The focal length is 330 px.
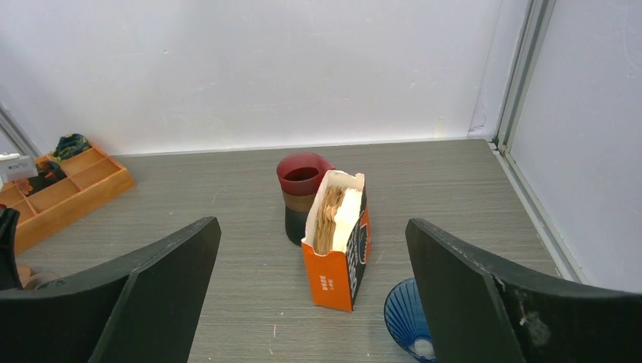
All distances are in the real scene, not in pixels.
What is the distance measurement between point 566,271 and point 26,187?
981 millimetres

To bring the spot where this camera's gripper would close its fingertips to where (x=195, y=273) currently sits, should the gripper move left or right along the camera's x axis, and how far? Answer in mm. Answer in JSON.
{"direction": "left", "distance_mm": 43}

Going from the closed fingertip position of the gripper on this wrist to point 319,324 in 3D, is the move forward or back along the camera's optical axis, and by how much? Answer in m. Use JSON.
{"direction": "forward", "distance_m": 0.275}

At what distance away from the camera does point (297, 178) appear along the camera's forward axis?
51.4 centimetres

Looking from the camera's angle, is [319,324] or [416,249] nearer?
[416,249]

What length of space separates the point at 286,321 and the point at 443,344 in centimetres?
35.9

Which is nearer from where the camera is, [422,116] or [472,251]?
[472,251]

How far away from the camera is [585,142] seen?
46.6 cm

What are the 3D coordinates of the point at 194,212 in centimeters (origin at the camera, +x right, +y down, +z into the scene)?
(-23.6, 5.1, 63.0)

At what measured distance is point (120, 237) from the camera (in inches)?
23.61

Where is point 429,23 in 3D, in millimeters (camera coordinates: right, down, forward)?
(208, -301, 600)

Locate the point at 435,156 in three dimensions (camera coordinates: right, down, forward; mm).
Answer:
(243, -59, 671)

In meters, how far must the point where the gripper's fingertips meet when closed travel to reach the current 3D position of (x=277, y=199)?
0.48

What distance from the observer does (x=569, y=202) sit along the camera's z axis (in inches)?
19.98

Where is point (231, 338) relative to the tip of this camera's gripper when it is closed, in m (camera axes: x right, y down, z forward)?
(-0.109, 0.182, 0.276)

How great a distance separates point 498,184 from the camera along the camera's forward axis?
0.59 meters

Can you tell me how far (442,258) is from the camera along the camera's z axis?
0.359 feet

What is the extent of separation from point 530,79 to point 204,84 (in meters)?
0.66

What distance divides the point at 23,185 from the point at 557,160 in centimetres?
100.6

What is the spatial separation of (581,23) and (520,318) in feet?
1.91

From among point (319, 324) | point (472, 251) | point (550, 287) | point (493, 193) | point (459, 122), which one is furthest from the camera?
point (459, 122)

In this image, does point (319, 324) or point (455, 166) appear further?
point (455, 166)

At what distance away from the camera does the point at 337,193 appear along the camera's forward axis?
438mm

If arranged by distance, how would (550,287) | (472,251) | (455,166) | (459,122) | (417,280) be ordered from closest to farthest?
(550,287)
(472,251)
(417,280)
(455,166)
(459,122)

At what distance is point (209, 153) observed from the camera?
790 millimetres

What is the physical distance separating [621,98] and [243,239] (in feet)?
1.84

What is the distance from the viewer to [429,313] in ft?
0.40
